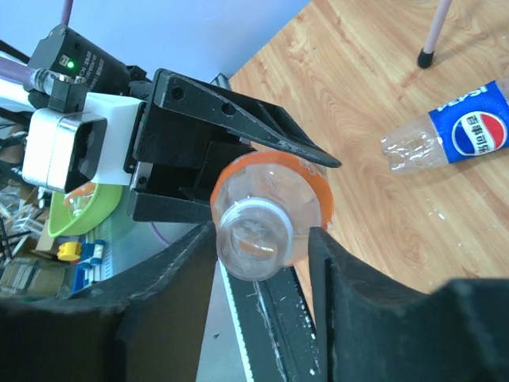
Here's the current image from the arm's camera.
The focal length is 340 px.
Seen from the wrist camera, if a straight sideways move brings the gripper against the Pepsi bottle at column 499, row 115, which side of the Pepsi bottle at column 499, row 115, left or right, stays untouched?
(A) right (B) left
A
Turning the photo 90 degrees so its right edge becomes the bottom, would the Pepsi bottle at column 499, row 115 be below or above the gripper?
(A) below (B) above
A
